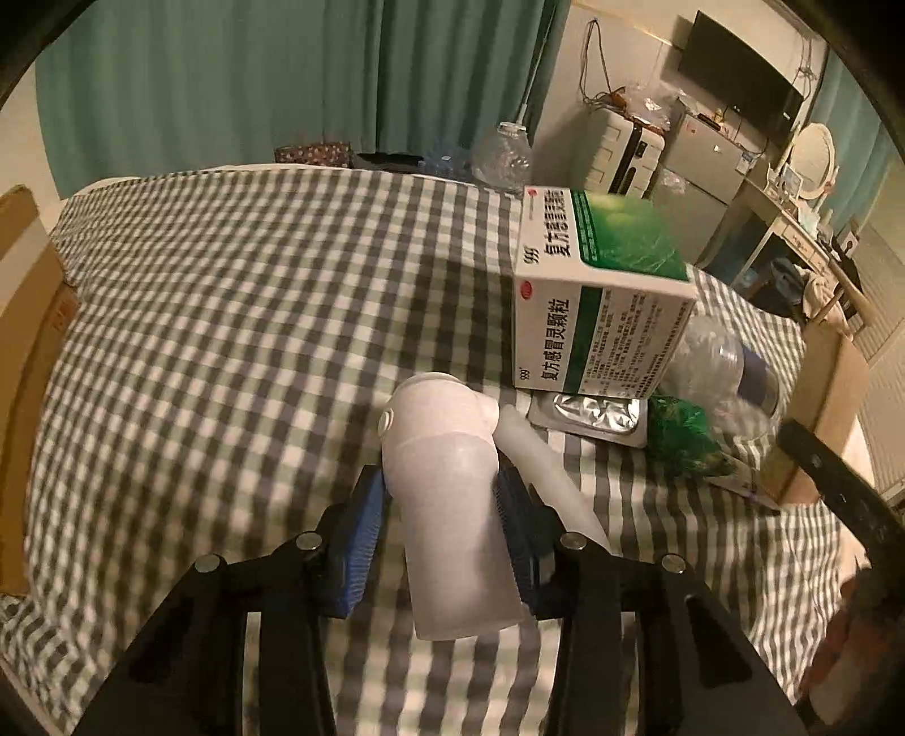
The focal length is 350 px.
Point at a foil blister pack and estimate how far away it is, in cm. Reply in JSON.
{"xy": [594, 411], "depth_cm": 16.5}
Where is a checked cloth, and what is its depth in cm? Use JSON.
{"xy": [255, 312], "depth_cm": 18.8}
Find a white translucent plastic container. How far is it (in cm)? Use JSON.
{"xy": [453, 510], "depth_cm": 9.7}
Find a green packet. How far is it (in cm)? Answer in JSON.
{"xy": [679, 436], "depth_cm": 14.5}
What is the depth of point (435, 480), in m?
0.103
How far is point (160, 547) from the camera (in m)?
0.114
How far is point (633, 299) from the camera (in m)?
0.112
